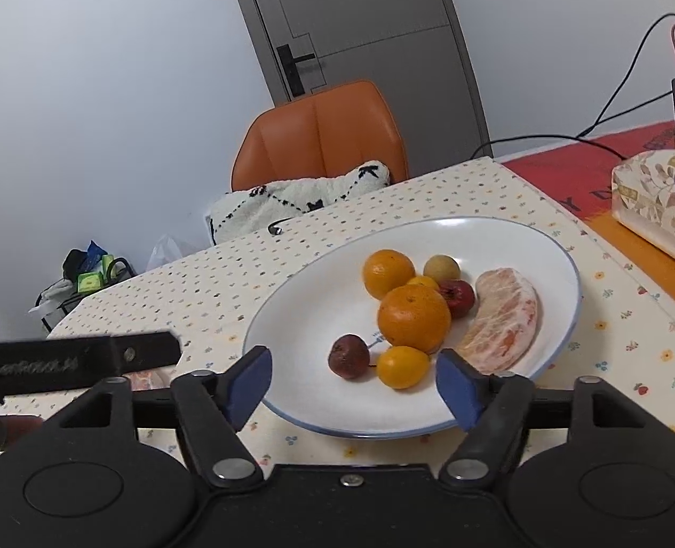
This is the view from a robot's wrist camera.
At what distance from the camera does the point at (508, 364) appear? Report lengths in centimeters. 19 cm
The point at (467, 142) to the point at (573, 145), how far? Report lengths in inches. 52 in
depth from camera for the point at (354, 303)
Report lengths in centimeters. 30 cm
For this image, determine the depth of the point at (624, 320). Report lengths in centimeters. 19 cm
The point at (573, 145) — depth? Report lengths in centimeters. 47 cm
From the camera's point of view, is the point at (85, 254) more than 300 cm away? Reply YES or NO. NO
